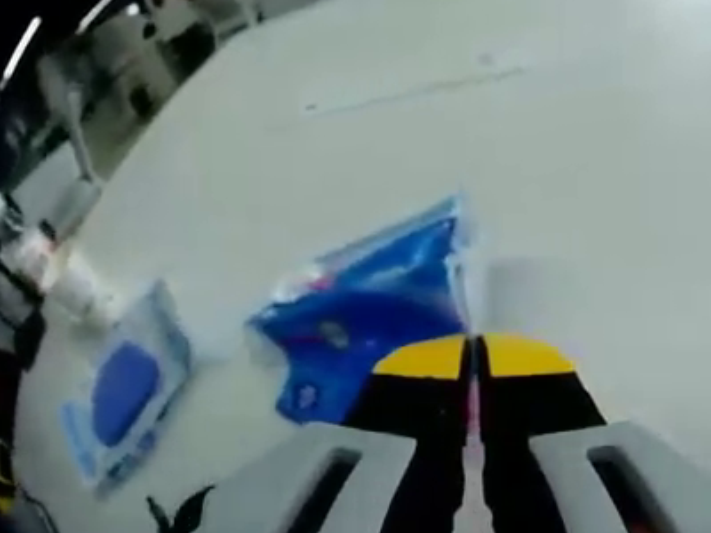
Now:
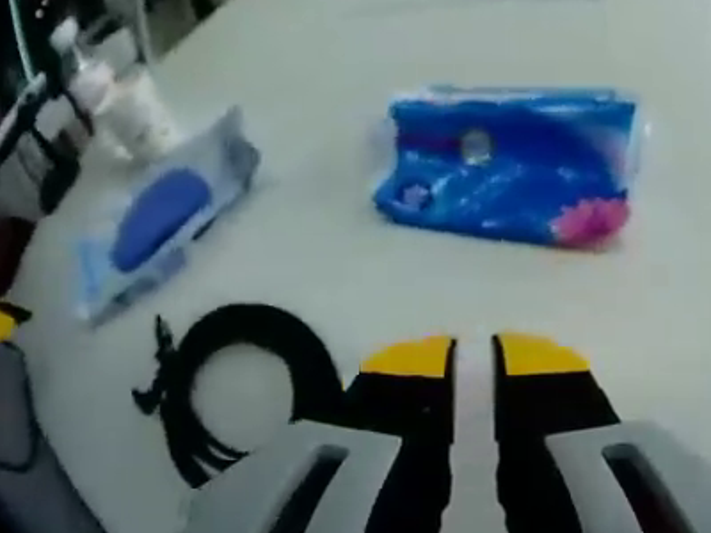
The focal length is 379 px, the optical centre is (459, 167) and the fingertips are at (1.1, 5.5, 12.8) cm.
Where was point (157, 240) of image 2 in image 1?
[127, 420]
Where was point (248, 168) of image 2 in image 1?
[185, 351]
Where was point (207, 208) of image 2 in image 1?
[162, 390]
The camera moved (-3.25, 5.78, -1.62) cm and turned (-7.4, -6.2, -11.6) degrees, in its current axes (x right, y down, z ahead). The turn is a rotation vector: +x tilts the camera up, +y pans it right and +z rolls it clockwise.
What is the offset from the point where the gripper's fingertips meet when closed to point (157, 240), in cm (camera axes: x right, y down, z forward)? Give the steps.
Same point in image 1: (127, 420)
Lens distortion: too large to triangulate
Estimated depth: about 20.0 cm
Right of the camera: about -21.4 cm
Down from the camera: about 5.2 cm
From the fingertips = (right, down, depth) - fingertips = (-21.4, 5.2, 20.0) - (1.1, 5.5, 12.8) = (-22.5, -0.3, 7.2) cm
Is that point where the fingertips would close? no
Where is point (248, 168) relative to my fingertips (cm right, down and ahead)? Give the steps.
Same point in image 1: (185, 351)
Lens distortion: too large to triangulate
Estimated depth: about 21.6 cm
Right of the camera: about -13.5 cm
Down from the camera: about 0.1 cm
From the fingertips = (right, down, depth) - fingertips = (-13.5, 0.1, 21.6) - (1.1, 5.5, 12.8) = (-14.6, -5.4, 8.8) cm
Is that point where the fingertips would close? no
